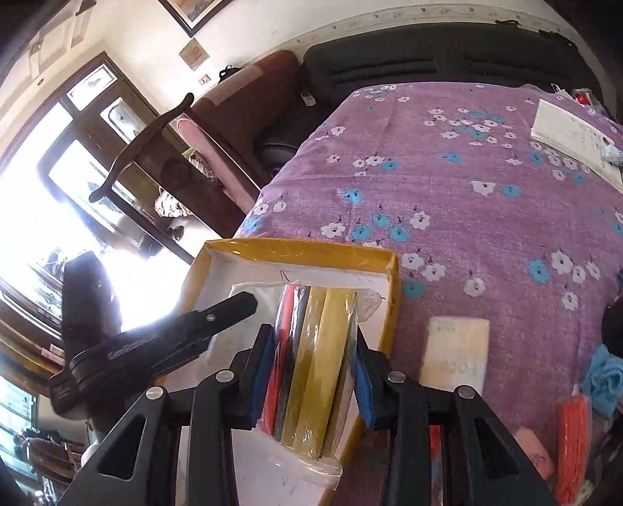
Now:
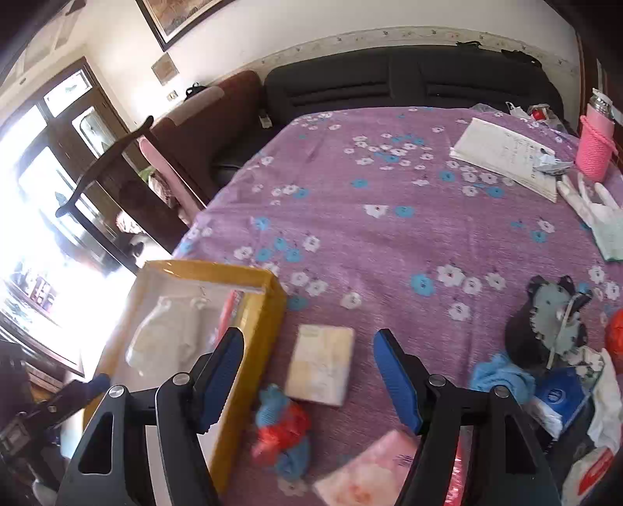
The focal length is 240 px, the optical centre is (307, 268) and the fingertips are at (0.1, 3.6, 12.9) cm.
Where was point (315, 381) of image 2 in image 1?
[455, 382]
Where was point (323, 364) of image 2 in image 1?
[462, 363]
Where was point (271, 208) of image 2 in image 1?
[360, 180]
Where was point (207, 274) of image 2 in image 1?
[296, 254]
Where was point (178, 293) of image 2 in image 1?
[253, 277]
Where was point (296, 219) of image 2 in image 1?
[395, 192]
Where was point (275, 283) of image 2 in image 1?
[398, 265]
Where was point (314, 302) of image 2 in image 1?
[434, 288]
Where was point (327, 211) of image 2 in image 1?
[430, 185]
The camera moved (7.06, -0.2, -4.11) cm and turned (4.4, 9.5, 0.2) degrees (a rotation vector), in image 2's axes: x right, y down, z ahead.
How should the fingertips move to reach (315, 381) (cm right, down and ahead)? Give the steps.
Same point in image 1: (455, 382)
Lens distortion: too large to triangulate
Estimated depth: about 17.3 cm
Right of the camera: about 0.6 cm
Down from the camera: about 8.9 cm
Offset = (right, down, depth) - fingertips = (0.6, 8.9, 17.3) - (0.1, 3.6, 12.9) = (0.5, 5.3, 4.4) cm
Would the fingertips close on that exact spot? no
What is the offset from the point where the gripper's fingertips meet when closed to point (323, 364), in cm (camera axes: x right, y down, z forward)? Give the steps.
Same point in image 1: (462, 363)
Lens distortion: too large to triangulate
Estimated depth: about 17.9 cm
Right of the camera: about 1.2 cm
Down from the camera: about 7.6 cm
Offset = (right, down, depth) - fingertips = (1.2, 7.6, 17.9) - (0.1, 3.6, 12.9) = (1.1, 4.0, 5.0) cm
Would the fingertips close on that exact spot? no
